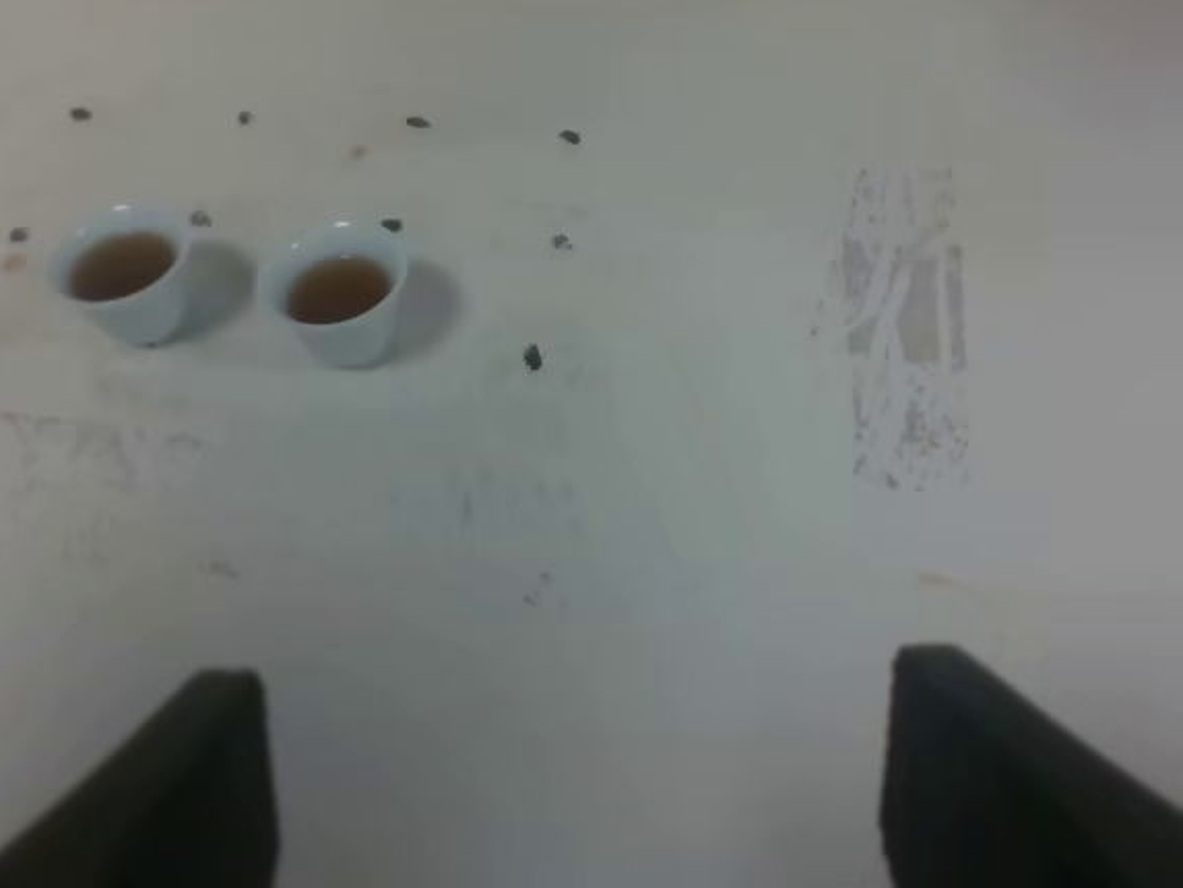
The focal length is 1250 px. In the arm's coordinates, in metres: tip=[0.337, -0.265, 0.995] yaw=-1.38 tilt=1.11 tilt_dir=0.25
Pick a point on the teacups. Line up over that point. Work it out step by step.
Teacups: at (339, 298)
Going straight down, the gripper lands: below the image
Error right in the image ≈ -0.091 m
Error up in the image ≈ 0.289 m
Image right, in the arm's axes = (cos(yaw), sin(yaw)) = (cos(-1.38), sin(-1.38)) = (0.190, -0.982)
Image up, in the arm's axes = (-sin(yaw), cos(yaw)) = (0.982, 0.190)
Move = error right · image right + error up · image up = -0.091 · (0.190, -0.982) + 0.289 · (0.982, 0.190) = (0.267, 0.144) m
New position = tip + move = (0.337, -0.265) + (0.267, 0.144) = (0.604, -0.121) m
Distance to move = √(0.267² + 0.144²) = 0.303 m
Lined up before the move (within 0.02 m)? 0.303 ≥ 0.02, so no
